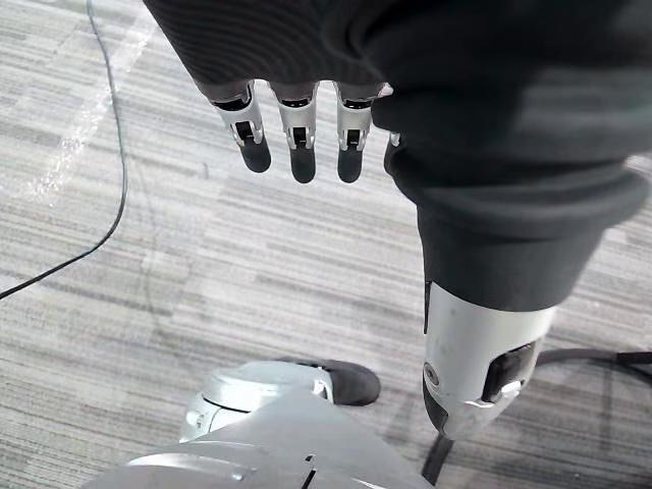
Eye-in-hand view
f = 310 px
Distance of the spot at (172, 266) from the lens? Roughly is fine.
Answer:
about 0.55 m
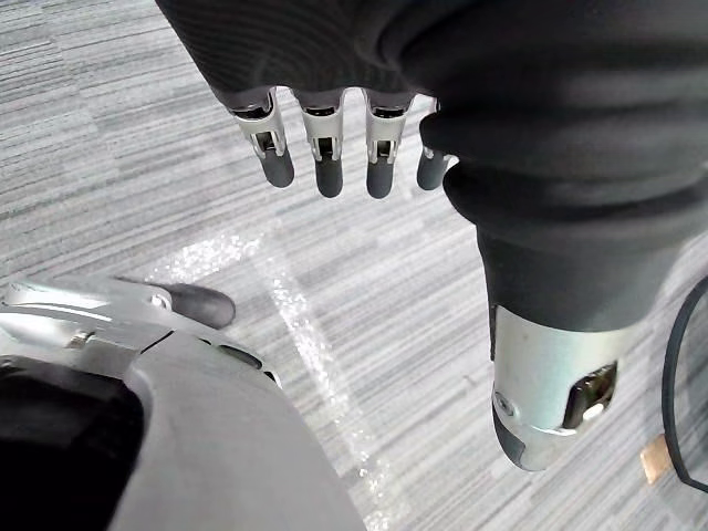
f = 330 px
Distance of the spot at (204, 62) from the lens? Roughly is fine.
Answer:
about 0.08 m
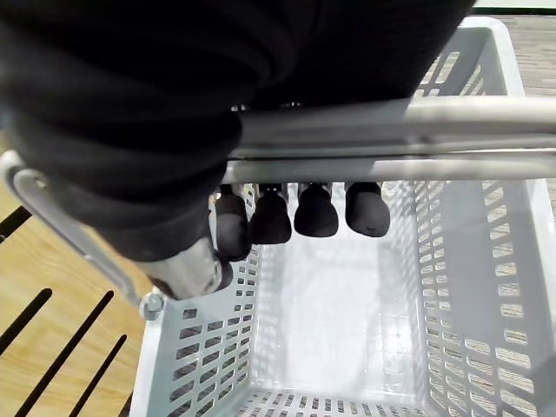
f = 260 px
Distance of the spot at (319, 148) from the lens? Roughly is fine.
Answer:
about 0.08 m
